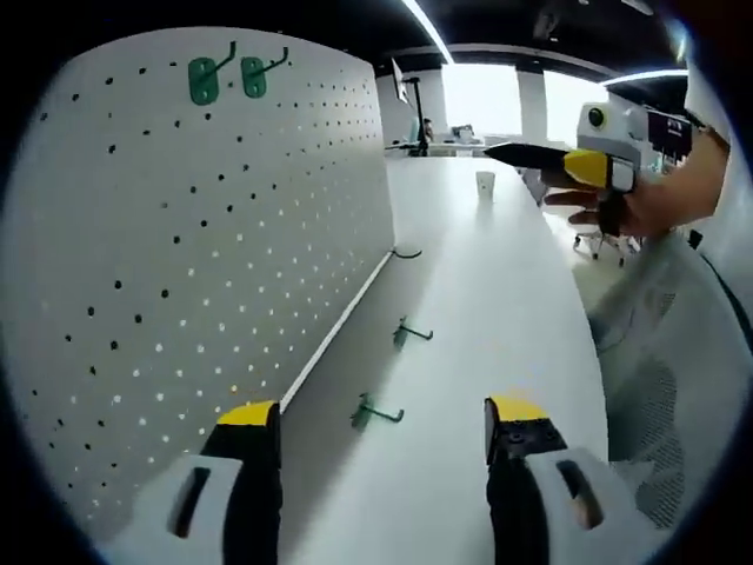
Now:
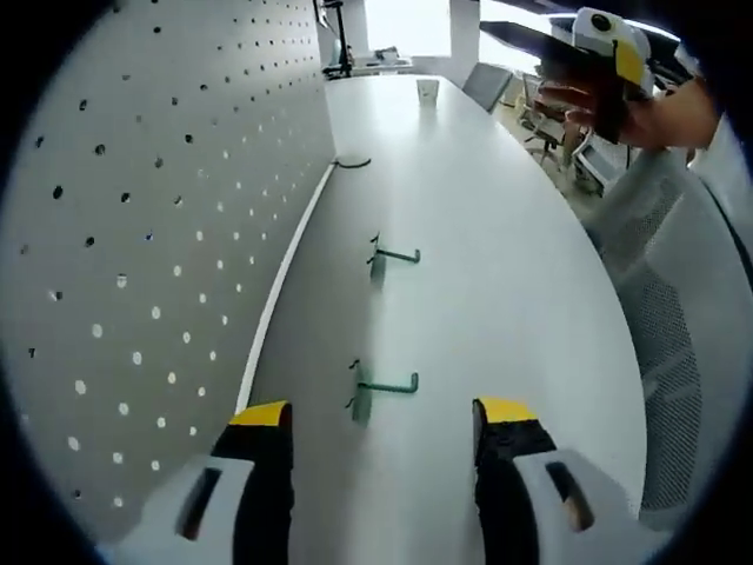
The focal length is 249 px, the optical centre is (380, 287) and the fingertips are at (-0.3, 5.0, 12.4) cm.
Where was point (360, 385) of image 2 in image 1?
[363, 407]
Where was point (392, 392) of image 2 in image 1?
[383, 417]
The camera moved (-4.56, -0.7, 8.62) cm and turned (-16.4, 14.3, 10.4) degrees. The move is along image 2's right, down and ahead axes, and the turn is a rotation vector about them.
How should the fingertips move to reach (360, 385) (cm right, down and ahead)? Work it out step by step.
Match in image 1: (363, 407)
Lens distortion: too large to triangulate
Depth ≈ 15.9 cm
Right of the camera ≈ -1.3 cm
Down from the camera ≈ 6.6 cm
Offset = (right, down, depth) - fingertips = (-1.3, 6.6, 15.9) - (-0.3, 5.0, 12.4) = (-1.0, 1.6, 3.5) cm
Is that point where the fingertips would close? no
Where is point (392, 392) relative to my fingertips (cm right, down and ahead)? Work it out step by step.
Match in image 1: (383, 417)
Lens distortion: too large to triangulate
Depth ≈ 15.7 cm
Right of the camera ≈ 0.8 cm
Down from the camera ≈ 7.1 cm
Offset = (right, down, depth) - fingertips = (0.8, 7.1, 15.7) - (-0.3, 5.0, 12.4) = (1.1, 2.1, 3.3) cm
Is that point where the fingertips would close? no
